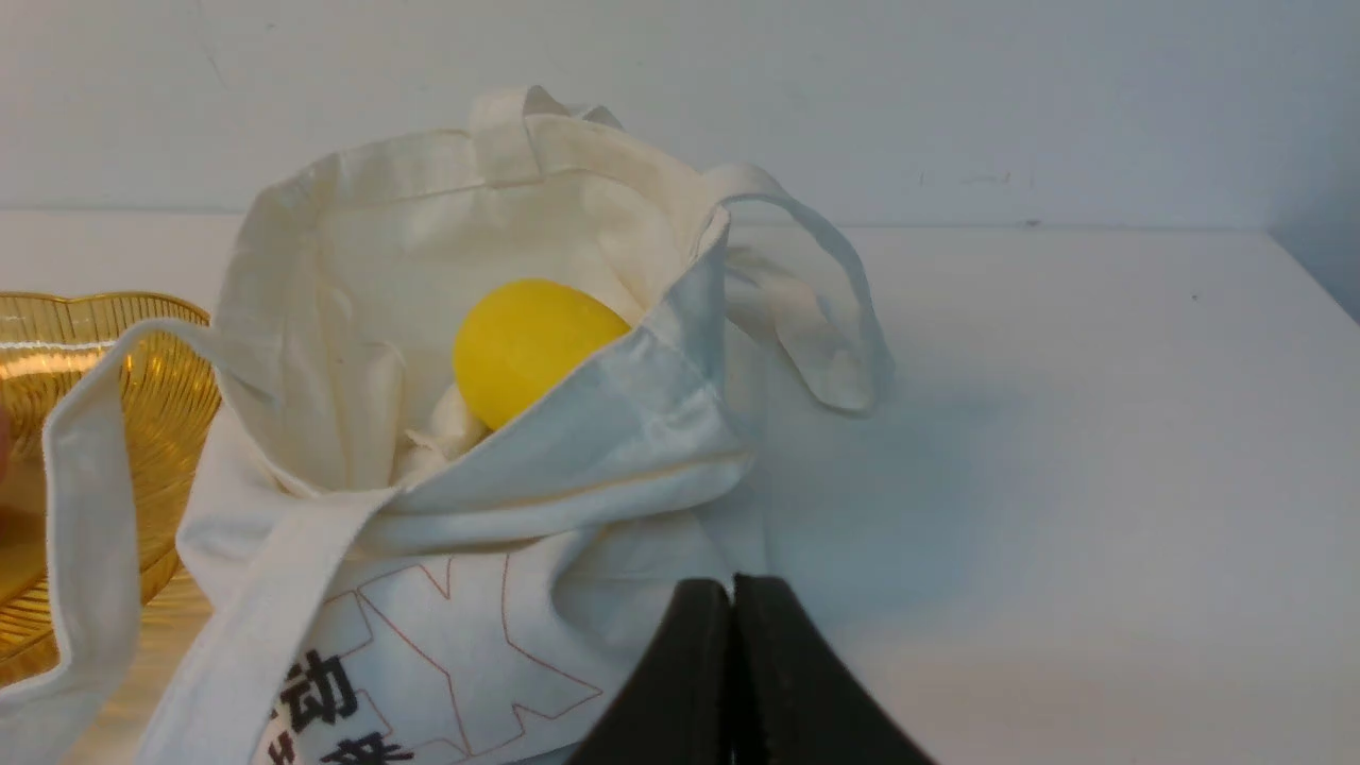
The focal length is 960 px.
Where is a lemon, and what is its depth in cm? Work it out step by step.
Position in the image: (536, 327)
Opposite edges: (459, 388), (583, 292)
Span in pixels = √((583 − 459)² + (388 − 292)²) = 157 px
Physical span ≈ 6.1 cm
Depth = focal length × physical span / span in pixels = 960 × 6.1 / 157 = 37.3 cm
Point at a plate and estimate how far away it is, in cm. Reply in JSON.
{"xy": [58, 330], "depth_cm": 41.4}
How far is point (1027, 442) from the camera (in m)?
0.384
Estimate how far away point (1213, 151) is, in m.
0.505
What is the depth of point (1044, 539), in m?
0.340
